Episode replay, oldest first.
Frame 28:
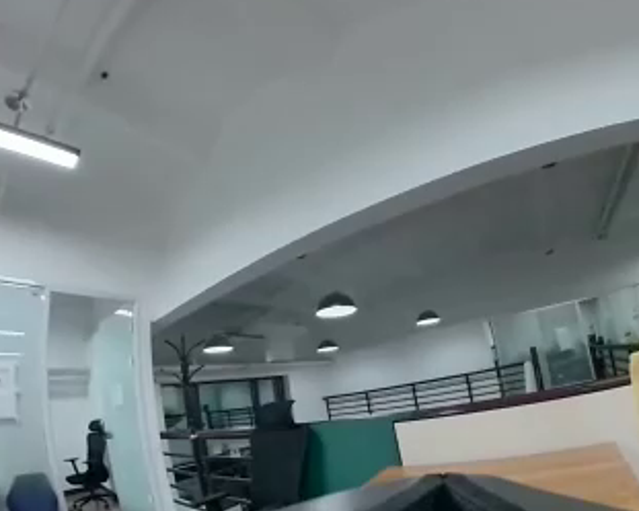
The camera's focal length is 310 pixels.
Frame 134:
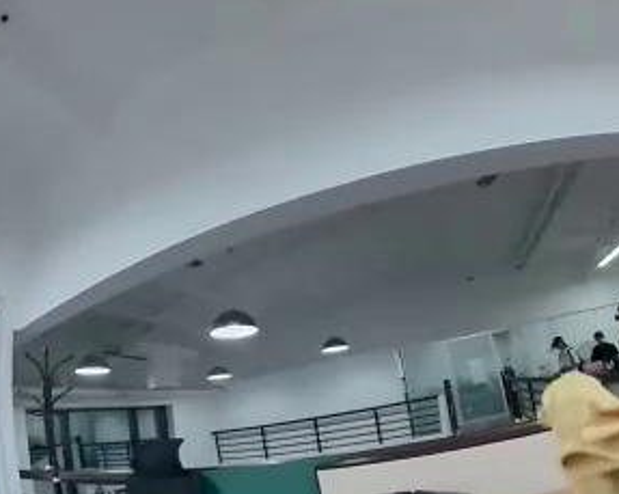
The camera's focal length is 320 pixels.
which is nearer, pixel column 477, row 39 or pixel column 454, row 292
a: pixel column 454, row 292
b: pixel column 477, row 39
b: pixel column 477, row 39

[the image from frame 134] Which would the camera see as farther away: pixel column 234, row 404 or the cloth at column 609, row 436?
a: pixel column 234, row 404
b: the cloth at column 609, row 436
a: pixel column 234, row 404

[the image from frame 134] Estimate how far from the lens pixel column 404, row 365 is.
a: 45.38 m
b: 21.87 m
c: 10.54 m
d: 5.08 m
d: 5.08 m

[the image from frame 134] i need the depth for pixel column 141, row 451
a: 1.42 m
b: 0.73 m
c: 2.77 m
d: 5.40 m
a: 1.42 m

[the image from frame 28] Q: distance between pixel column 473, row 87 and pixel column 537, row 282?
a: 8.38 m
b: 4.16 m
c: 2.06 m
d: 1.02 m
b: 4.16 m

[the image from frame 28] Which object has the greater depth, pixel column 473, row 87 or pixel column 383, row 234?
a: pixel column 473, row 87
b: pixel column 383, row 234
b: pixel column 383, row 234

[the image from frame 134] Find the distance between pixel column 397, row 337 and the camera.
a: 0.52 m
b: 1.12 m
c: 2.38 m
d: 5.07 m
d: 5.07 m

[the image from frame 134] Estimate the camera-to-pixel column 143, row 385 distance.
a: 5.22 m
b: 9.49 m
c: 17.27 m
a: 5.22 m

